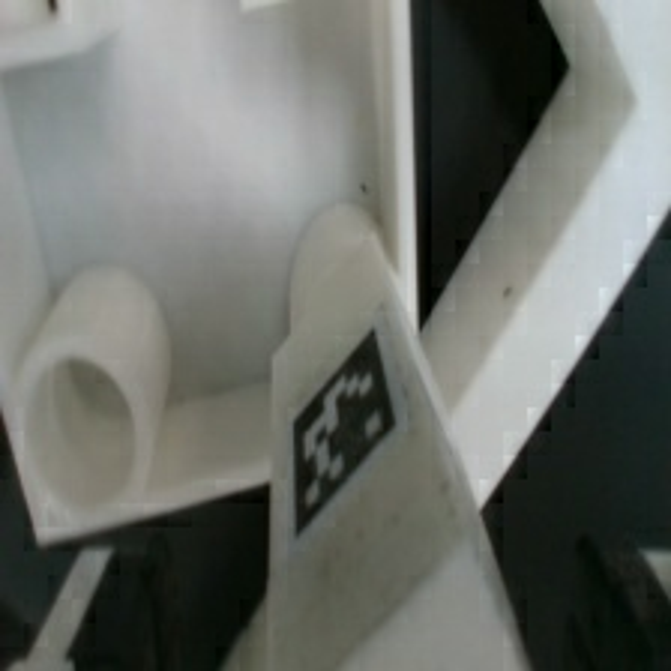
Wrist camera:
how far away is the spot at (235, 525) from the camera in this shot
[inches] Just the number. 6.5
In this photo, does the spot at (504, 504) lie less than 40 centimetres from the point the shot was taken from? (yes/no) Yes
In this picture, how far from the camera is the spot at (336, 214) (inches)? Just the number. 5.4
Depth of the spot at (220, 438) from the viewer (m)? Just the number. 0.138
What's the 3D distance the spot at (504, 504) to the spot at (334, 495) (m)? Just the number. 0.119
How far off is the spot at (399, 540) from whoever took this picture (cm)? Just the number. 6.5
